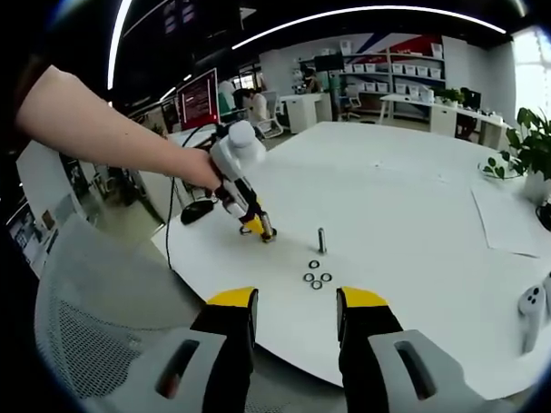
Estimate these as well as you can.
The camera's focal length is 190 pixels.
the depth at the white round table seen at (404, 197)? ~40.2 centimetres
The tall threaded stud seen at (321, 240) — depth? ~31.7 centimetres
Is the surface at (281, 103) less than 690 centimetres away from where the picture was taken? yes
